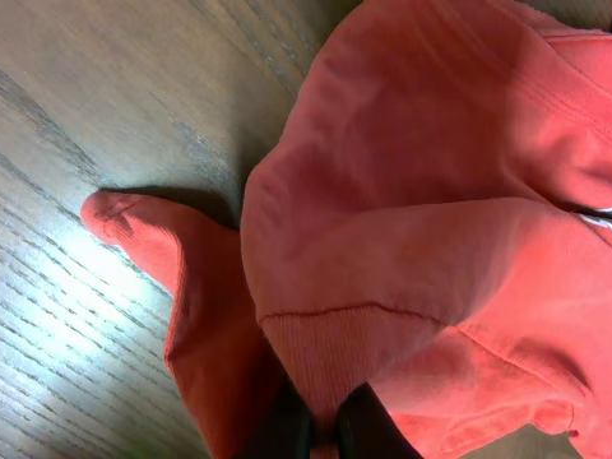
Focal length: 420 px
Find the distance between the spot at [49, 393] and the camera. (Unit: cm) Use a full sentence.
The spot at [49, 393] has a depth from the camera of 16.6 centimeters.
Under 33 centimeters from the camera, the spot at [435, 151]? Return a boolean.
true
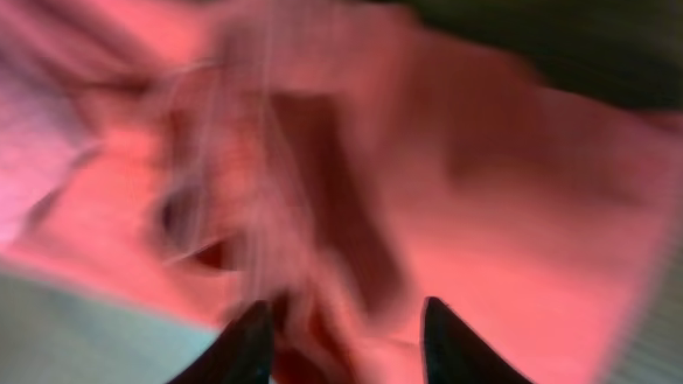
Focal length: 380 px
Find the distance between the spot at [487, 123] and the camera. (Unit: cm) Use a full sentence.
The spot at [487, 123] has a depth from the camera of 14.3 centimeters.
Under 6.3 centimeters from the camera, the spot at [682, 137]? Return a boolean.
false
